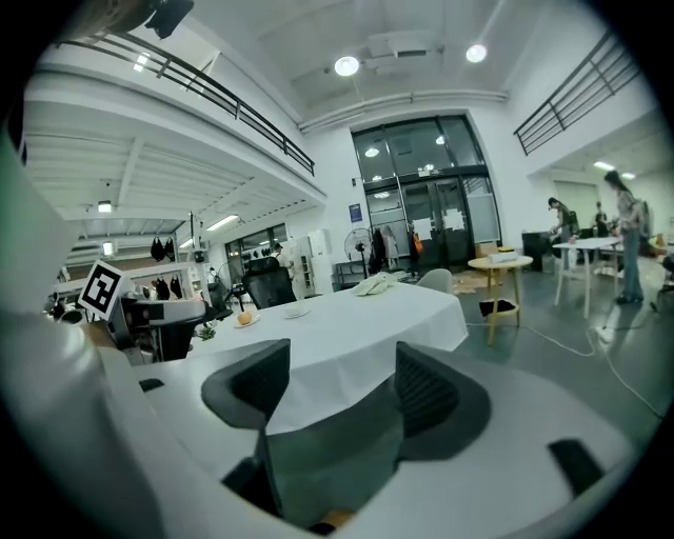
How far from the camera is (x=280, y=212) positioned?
14.788ft

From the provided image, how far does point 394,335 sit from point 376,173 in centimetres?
444.2

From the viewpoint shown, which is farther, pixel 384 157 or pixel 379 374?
pixel 384 157

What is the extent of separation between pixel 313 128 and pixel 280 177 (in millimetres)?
2805

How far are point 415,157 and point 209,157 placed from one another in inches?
176.61

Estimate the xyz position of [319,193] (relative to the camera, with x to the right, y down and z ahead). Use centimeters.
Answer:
(-47.7, -185.7, 376.2)

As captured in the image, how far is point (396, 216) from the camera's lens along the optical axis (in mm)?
3823

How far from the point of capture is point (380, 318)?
579 millimetres

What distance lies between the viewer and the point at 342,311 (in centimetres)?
72.6

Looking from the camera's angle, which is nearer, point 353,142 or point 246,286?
point 246,286

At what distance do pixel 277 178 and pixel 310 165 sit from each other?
2.077 m

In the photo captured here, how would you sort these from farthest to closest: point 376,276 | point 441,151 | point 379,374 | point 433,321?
point 441,151, point 376,276, point 433,321, point 379,374

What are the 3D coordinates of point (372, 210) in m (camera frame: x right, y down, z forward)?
(0.884, -1.500, 3.991)

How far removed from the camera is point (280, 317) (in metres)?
0.758

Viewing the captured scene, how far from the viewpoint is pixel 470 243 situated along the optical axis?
3.337 m

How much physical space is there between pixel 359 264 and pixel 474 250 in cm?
301.0

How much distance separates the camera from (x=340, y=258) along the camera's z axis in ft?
13.531

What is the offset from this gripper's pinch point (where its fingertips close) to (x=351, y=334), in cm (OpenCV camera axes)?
(4.9, 17.2, 39.9)

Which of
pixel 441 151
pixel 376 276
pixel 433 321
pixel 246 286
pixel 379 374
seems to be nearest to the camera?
pixel 379 374

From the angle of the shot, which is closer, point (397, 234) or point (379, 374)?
point (379, 374)

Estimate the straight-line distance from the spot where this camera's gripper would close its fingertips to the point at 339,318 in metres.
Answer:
0.566

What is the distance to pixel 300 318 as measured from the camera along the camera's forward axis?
712 mm

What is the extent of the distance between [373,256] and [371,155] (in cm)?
285.5

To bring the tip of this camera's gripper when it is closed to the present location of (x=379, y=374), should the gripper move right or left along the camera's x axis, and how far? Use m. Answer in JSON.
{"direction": "right", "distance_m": 0.138}

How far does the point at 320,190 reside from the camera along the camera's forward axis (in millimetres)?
3674

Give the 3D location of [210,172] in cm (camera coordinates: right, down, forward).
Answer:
(-200.3, -148.2, 185.1)

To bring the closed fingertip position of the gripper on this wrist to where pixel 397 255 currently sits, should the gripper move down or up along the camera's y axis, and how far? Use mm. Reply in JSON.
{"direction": "up", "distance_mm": 339}
